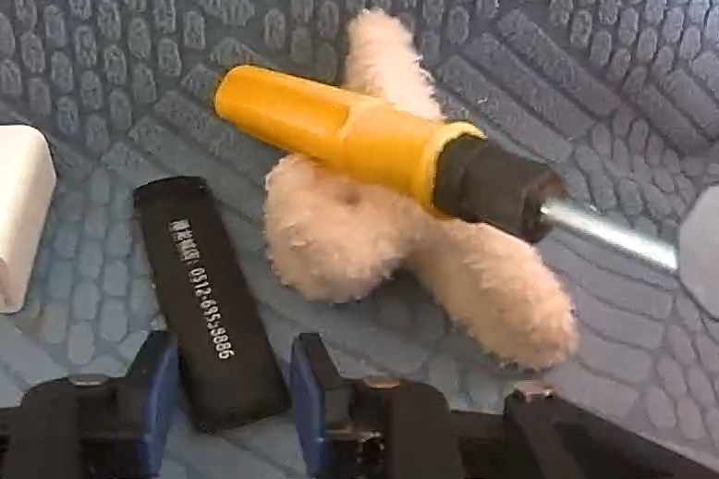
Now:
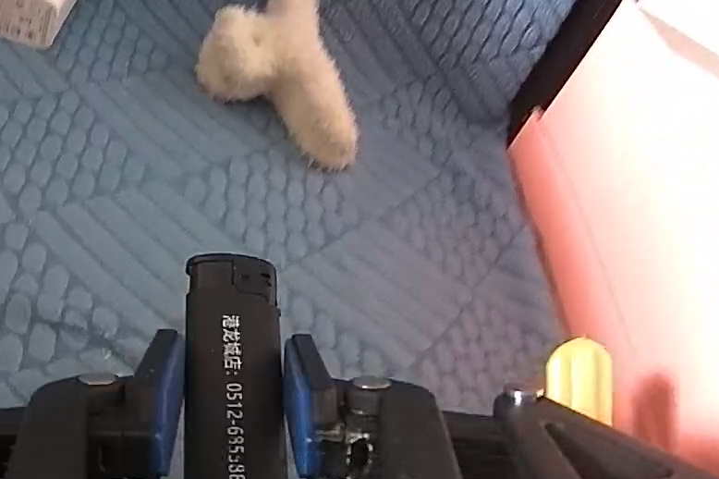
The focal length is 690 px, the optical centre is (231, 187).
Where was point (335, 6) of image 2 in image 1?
[448, 60]
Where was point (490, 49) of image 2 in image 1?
[690, 44]
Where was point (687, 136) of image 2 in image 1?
out of view
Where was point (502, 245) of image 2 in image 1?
out of view
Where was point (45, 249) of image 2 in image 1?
out of view
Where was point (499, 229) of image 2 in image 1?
out of view
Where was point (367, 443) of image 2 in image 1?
on the gripper
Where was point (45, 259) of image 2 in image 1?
out of view
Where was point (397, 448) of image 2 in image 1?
on the gripper
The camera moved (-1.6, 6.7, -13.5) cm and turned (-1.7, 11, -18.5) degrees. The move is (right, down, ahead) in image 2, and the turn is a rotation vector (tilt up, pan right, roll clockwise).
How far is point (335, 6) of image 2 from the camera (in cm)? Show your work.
Same point in image 1: (448, 60)
Lens distortion: too large to triangulate
Depth ≈ 36.1 cm
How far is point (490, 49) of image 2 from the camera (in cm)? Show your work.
Same point in image 1: (690, 44)
Lens distortion: too large to triangulate
Depth ≈ 35.6 cm
